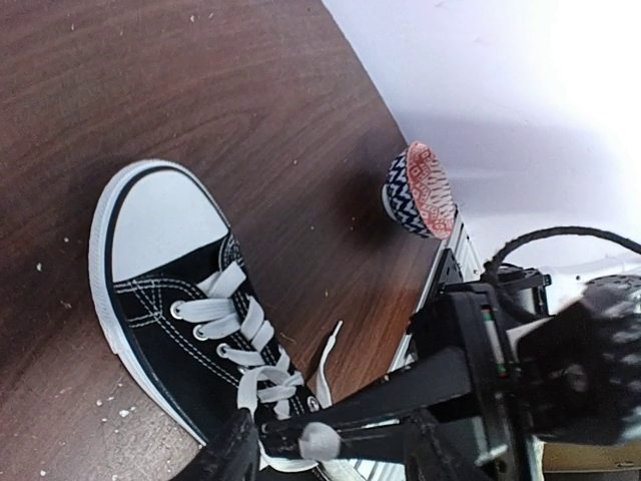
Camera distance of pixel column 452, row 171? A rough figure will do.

Approximately 21in

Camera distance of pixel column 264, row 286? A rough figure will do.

Approximately 10in

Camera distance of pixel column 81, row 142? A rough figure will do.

Approximately 6in

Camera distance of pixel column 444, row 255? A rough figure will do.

Approximately 19in

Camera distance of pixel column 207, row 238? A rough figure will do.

Approximately 7in

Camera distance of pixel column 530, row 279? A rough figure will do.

Approximately 12in

